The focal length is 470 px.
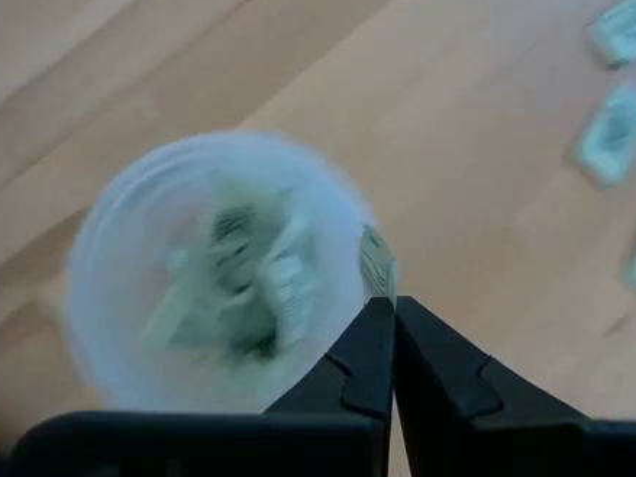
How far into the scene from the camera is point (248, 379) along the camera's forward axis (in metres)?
0.209

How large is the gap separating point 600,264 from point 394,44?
0.602 feet

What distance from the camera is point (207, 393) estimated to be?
21.0cm

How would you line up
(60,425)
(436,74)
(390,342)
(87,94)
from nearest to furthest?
(60,425) < (390,342) < (87,94) < (436,74)

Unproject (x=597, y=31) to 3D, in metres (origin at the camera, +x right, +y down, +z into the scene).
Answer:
(0.177, -0.131, 0.288)

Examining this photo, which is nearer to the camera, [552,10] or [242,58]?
[242,58]

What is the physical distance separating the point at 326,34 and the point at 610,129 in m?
0.188

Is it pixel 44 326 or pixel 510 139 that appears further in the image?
pixel 510 139

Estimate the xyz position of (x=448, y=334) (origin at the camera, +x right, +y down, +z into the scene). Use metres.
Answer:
(0.023, 0.017, 0.083)

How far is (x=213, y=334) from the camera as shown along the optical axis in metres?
0.208

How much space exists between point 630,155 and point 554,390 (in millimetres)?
156

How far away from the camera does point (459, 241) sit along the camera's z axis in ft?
0.878

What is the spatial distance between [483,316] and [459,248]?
4.2cm

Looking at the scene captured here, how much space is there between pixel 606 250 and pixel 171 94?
0.887 feet

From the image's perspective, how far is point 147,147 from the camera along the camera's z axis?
237 mm

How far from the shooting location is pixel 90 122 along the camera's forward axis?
0.232 metres

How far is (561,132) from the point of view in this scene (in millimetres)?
282

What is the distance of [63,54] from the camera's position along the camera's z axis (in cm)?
23.1

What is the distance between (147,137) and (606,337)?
0.955 feet

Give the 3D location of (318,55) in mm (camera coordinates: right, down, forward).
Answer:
(0, -99, 254)

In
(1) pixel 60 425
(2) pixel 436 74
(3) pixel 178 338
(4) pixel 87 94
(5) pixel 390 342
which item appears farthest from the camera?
(2) pixel 436 74

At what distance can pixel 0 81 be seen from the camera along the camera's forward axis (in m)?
0.225

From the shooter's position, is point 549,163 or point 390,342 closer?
point 390,342
